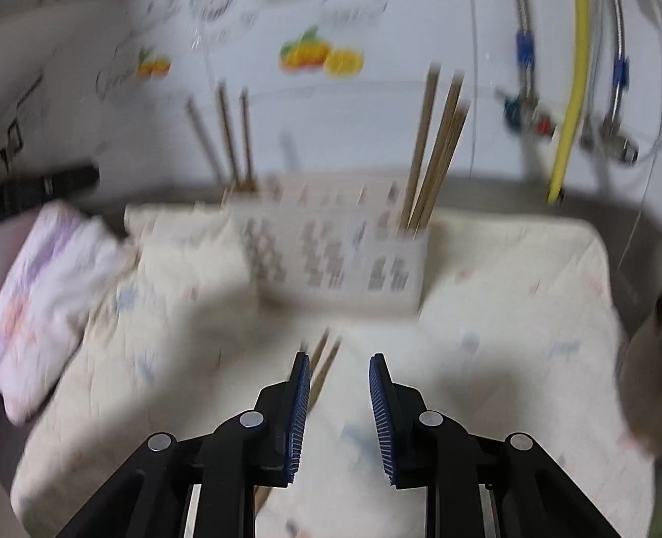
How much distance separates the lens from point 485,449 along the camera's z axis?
61 millimetres

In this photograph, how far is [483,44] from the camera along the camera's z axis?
0.246 metres

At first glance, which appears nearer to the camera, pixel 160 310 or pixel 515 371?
pixel 515 371

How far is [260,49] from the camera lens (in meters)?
0.297

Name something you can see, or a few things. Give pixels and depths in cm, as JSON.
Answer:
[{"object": "loose sticks", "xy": [322, 368], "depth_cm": 28.3}, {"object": "caddy", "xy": [337, 258], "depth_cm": 28.4}]

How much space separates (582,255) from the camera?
1.068ft

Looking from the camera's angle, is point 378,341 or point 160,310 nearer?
point 378,341

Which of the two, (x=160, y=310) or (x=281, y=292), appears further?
(x=160, y=310)

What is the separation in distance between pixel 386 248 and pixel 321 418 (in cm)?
16.1

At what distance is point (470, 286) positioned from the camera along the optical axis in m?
0.350

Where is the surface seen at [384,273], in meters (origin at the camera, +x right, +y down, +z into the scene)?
(0.051, 0.005, 0.287)

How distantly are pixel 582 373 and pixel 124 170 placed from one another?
725mm

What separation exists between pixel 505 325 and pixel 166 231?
492 millimetres

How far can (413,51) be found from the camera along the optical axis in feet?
0.898

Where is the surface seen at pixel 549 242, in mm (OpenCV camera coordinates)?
(297, -40, 336)

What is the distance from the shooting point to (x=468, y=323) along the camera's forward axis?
307mm

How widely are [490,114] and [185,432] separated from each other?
483 mm

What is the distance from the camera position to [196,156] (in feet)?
1.331
